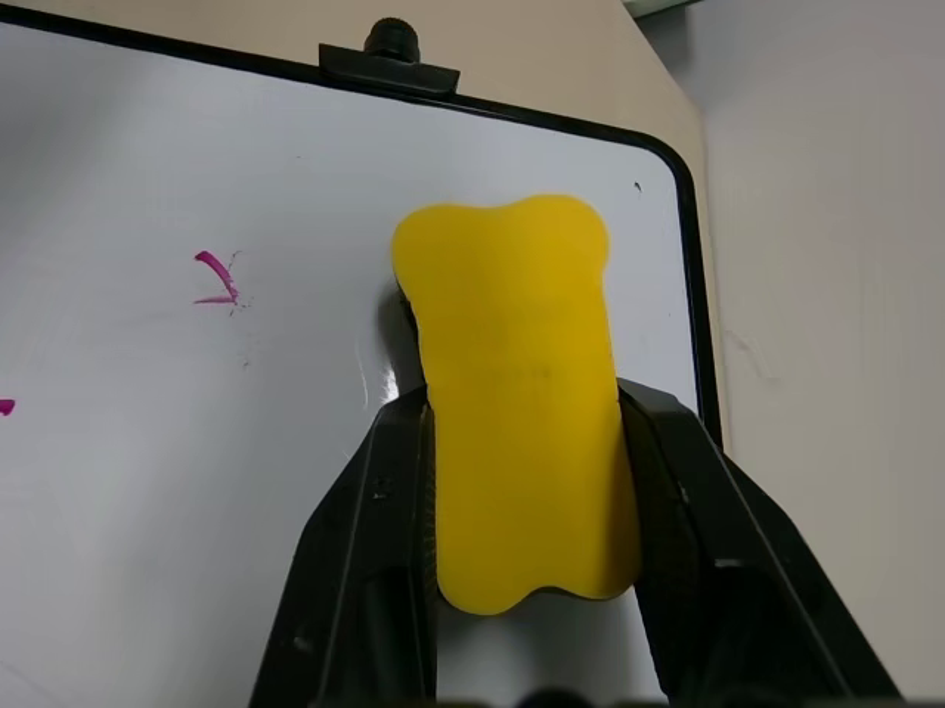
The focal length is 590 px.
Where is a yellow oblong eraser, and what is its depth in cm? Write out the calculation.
Position in the image: (504, 280)
Opposite edges: (494, 207), (548, 586)
Size in pixels = √((548 − 494)² + (586 − 207)²) = 383 px
Physical size ≈ 6.1 cm
Distance = focal length × physical size ÷ size in pixels = 590 × 6.1 ÷ 383 = 9.4 cm
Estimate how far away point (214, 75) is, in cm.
11.4
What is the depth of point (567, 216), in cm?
10.0
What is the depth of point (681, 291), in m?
0.13
